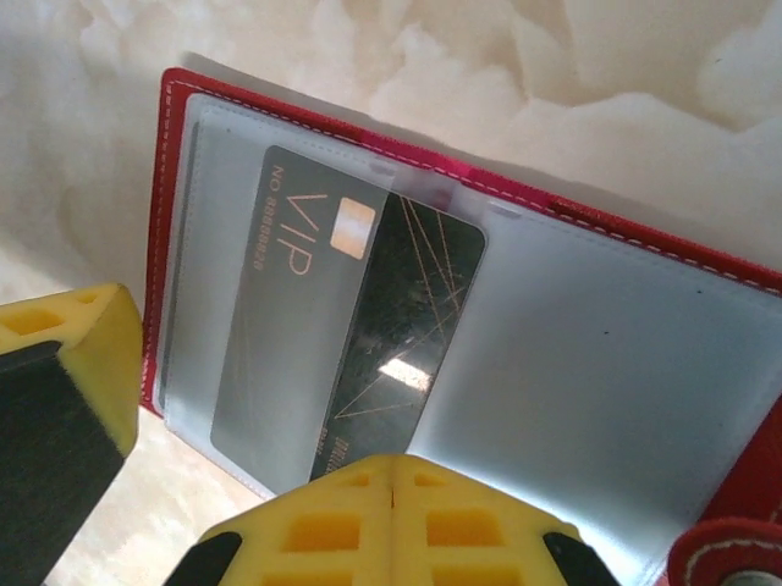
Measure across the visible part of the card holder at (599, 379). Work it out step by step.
Actual size ≈ 14.5 cm
Opposite edges: (165, 272), (757, 428)
Size in pixels = sqrt((757 - 165)^2 + (428 - 272)^2) = 612 px
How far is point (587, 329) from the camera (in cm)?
9.0
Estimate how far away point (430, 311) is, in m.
0.10
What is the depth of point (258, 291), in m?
0.12
